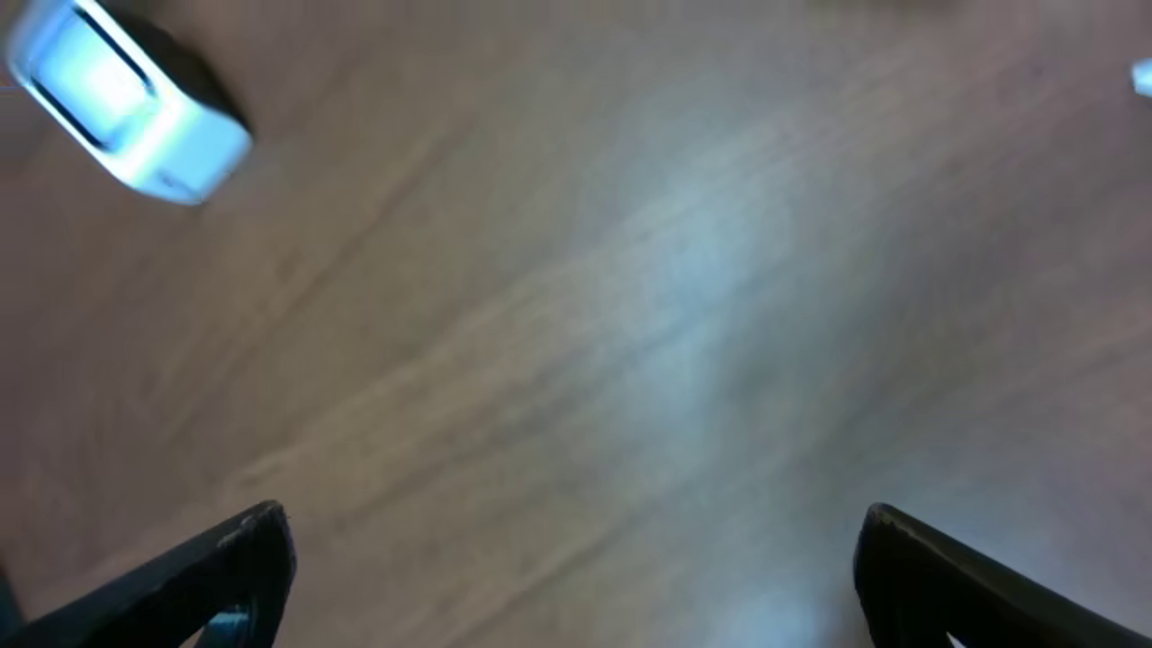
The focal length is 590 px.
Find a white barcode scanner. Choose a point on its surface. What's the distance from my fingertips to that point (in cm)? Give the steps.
Where the fingertips would meet: pixel (569, 536), depth ≈ 9.5 cm
White barcode scanner: pixel (130, 90), depth ≈ 40.9 cm
Ahead = object depth − fingertip depth = 40.9 − 9.5 = 31.4 cm
Right of the fingertips ≈ -31.1 cm
Down from the fingertips ≈ -19.8 cm
Distance = √(ahead² + right² + down²) = √(31.4² + (-31.1)² + (-19.8)²) = 48.4 cm
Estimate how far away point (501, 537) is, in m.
0.401
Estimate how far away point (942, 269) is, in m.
0.310
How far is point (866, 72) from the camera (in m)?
0.319
